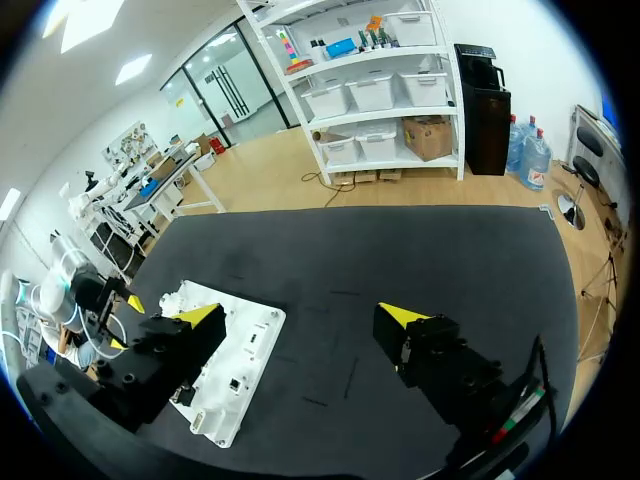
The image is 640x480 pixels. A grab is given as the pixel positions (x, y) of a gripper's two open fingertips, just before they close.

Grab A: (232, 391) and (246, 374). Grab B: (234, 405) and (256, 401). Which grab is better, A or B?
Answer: A

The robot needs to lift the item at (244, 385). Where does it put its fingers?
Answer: [[226, 391], [258, 381]]

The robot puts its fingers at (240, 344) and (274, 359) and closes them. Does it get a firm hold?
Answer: Yes

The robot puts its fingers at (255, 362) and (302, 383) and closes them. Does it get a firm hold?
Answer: No

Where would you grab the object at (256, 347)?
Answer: [[244, 332], [279, 351]]

